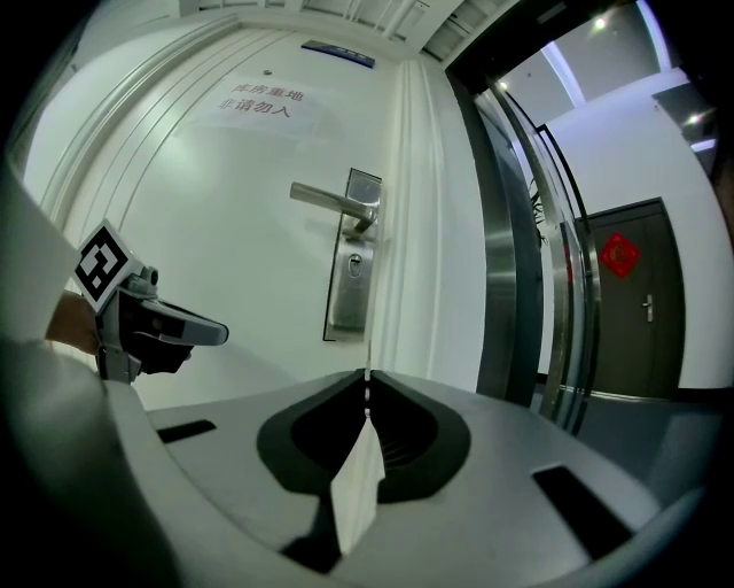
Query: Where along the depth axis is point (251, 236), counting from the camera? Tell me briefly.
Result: From the viewpoint of this photo, point (251, 236) is 24.5 cm away.
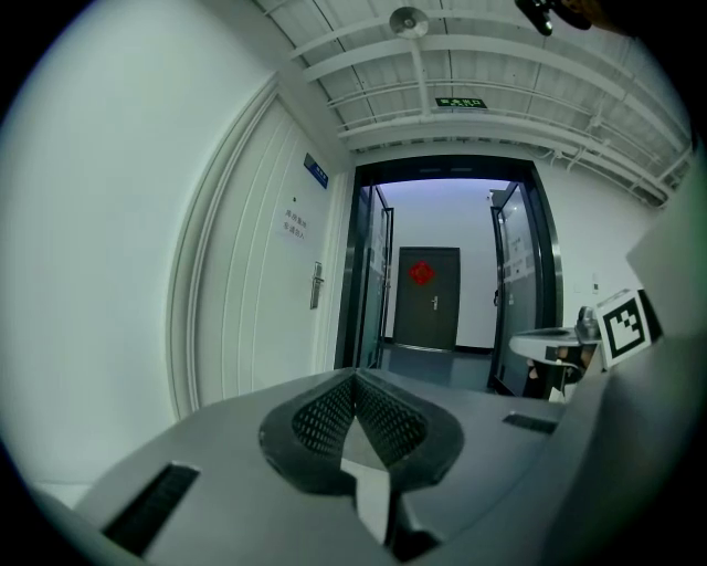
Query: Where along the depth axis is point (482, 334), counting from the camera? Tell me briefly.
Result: From the viewpoint of this photo, point (482, 334) is 295.1 cm away.
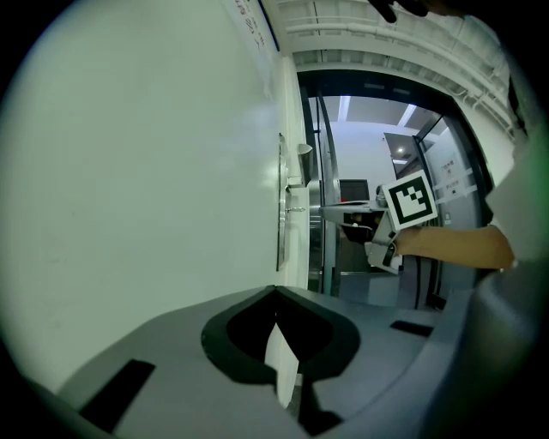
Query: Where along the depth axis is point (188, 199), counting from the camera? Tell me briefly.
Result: From the viewpoint of this photo, point (188, 199) is 7.5 cm away.
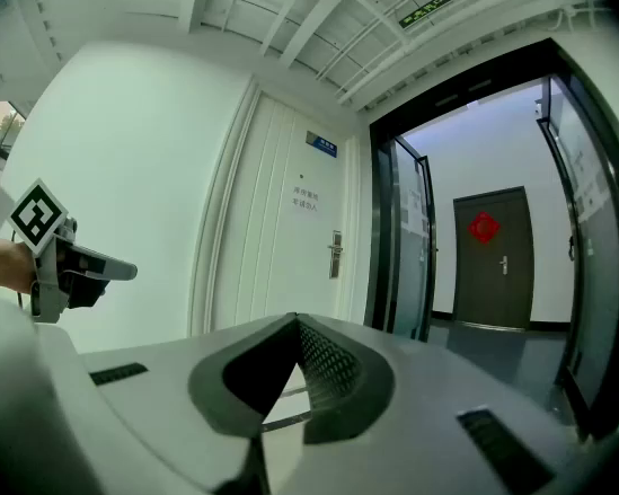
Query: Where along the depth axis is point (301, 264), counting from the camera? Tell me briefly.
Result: From the viewpoint of this photo, point (301, 264) is 108.0 cm away.
